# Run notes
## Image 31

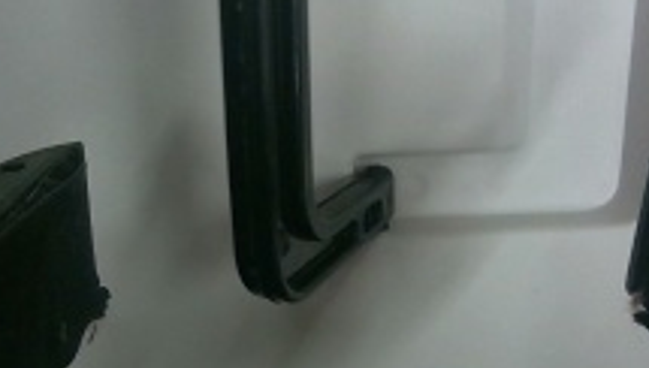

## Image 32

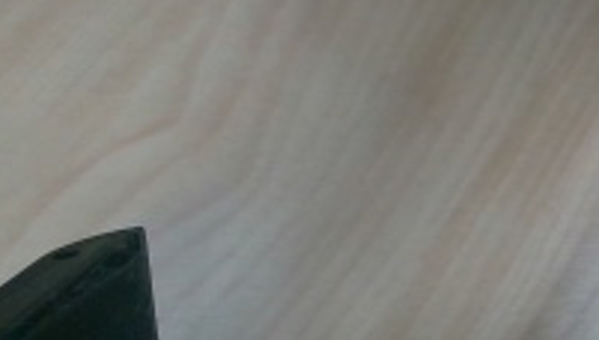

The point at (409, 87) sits 169mm from the camera.
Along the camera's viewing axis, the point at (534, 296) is 143mm out.
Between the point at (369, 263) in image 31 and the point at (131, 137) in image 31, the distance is 54mm.
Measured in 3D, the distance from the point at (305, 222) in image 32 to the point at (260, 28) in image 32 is 57mm.
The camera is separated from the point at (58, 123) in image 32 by 182mm.
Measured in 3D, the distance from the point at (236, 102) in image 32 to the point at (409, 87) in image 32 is 45mm.
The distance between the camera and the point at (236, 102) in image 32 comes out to 176mm.
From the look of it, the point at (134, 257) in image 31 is 132mm from the camera.
